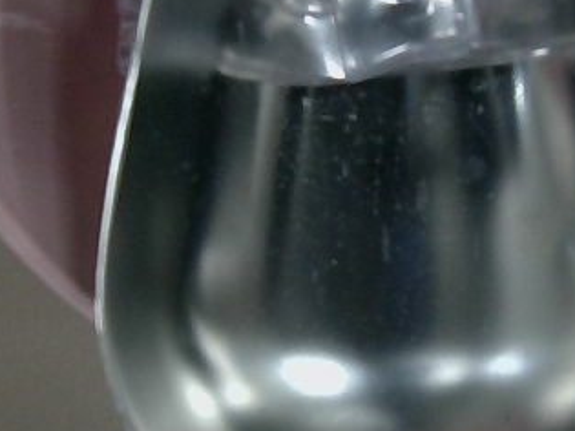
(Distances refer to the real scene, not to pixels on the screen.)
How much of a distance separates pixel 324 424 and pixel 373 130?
0.186 feet

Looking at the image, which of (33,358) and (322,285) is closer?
(322,285)

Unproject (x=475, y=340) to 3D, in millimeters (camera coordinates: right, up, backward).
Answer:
(33, -22, -146)

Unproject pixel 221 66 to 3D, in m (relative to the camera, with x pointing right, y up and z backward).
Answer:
(-0.012, 0.027, -0.159)

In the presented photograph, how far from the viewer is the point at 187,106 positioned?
6.03 inches

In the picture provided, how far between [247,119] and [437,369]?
58 mm

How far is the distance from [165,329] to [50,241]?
0.077 ft

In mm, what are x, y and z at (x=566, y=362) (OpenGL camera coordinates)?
(49, -26, -144)

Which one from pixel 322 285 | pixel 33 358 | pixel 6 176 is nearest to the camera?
pixel 6 176

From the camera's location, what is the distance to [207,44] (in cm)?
15.7

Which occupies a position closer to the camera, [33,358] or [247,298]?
[247,298]

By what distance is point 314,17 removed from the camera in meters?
0.164

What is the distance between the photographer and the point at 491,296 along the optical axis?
150 mm

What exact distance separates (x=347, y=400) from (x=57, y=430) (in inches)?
7.28

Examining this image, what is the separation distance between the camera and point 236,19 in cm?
16.1

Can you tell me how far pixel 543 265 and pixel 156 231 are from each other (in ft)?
0.229

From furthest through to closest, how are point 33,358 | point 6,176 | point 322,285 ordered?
1. point 33,358
2. point 322,285
3. point 6,176

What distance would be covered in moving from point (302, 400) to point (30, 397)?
172 millimetres

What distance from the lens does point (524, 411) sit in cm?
14.1

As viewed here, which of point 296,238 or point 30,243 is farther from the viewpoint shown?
point 296,238

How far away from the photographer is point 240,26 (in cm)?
16.1

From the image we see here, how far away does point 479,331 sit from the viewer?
0.483 ft

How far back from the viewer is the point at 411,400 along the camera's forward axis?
0.468ft
